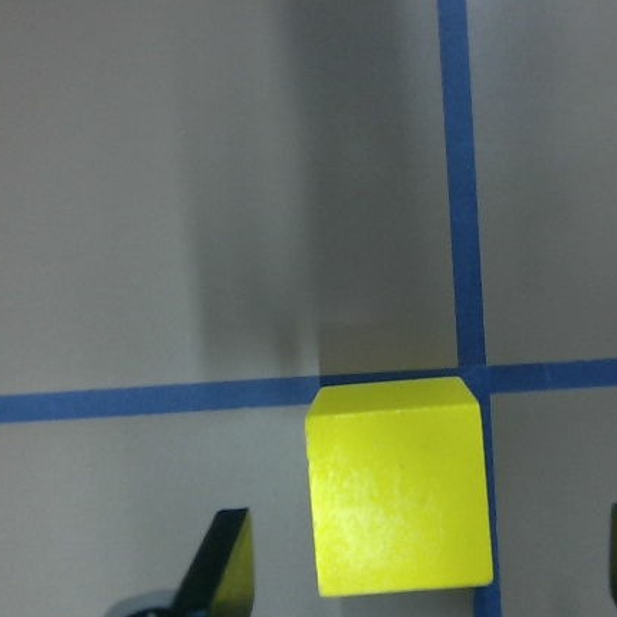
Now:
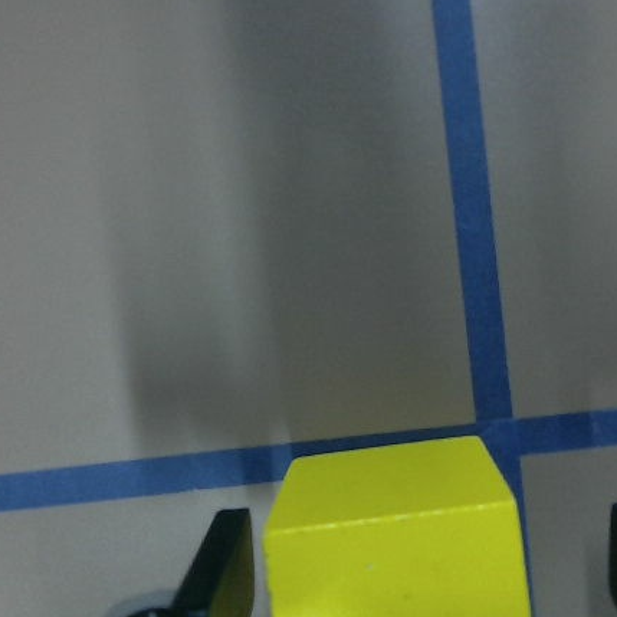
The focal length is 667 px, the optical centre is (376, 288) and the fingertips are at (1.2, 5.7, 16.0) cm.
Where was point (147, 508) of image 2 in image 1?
[209, 420]
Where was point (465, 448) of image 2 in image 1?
[449, 382]
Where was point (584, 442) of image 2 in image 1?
[539, 386]
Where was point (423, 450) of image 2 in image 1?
[418, 385]
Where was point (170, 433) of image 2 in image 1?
[229, 363]
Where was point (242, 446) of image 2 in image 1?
[283, 376]
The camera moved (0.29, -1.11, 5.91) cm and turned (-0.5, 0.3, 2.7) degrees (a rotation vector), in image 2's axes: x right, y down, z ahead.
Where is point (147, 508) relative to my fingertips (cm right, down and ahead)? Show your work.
Match in image 1: (209, 420)
Lens distortion: small
Corrected for the turn = (209, 420) rotated by (0.5, -0.3, -2.7) degrees = (212, 422)
Disparity in y = 422 - 508 = -86 px
Pixels from centre = 422 - 288 = 134 px
Depth = (focal length · move down - pixels from centre · move ahead) / disparity = (667 · (-1.11) - 134 · 5.91) / (-86) = (-740.37 - 791.94) / (-86) = -1532.31 / (-86) = 17.8 cm
Right of the camera = (x - centre x) · depth / focal length = (147 - 376) · 17.8 / 667 = -6.1 cm
Down from the camera = (y - centre y) · depth / focal length = (508 - 288) · 17.8 / 667 = 5.9 cm
From the fingertips = (right, down, depth) - fingertips = (-6.1, 5.9, 17.8) - (1.2, 5.7, 16.0) = (-7.3, 0.2, 1.8) cm
If I closed now, would that point be between the fingertips? no
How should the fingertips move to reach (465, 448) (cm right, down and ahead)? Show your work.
Match in image 1: (449, 382)
Lens distortion: small
Corrected for the turn = (449, 382) rotated by (0.5, -0.3, -2.7) degrees = (450, 373)
Disparity in y = 373 - 448 = -75 px
Pixels from centre = 373 - 288 = 85 px
Depth = (focal length · move down - pixels from centre · move ahead) / disparity = (667 · (-1.11) - 85 · 5.91) / (-75) = (-740.37 - 502.35) / (-75) = -1242.72 / (-75) = 16.6 cm
Right of the camera = (x - centre x) · depth / focal length = (465 - 376) · 16.6 / 667 = 2.2 cm
Down from the camera = (y - centre y) · depth / focal length = (448 - 288) · 16.6 / 667 = 4.0 cm
From the fingertips = (right, down, depth) - fingertips = (2.2, 4.0, 16.6) - (1.2, 5.7, 16.0) = (1.0, -1.7, 0.6) cm
If I closed now, would that point be between the fingertips? maybe
